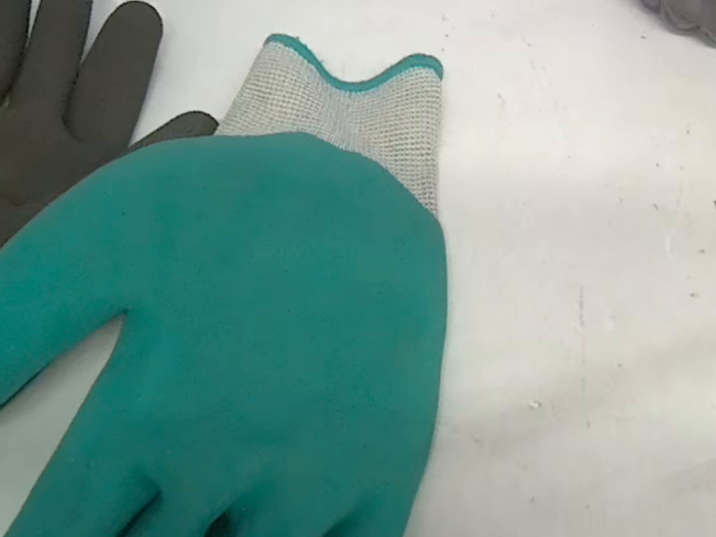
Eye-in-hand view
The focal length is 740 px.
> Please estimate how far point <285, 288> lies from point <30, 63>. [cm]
14.8 cm
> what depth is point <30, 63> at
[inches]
10.8 in
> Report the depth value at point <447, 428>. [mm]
188 mm
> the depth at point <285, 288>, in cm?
19.0 cm
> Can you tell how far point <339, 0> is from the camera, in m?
0.307 m
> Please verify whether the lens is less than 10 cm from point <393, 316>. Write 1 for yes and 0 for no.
0
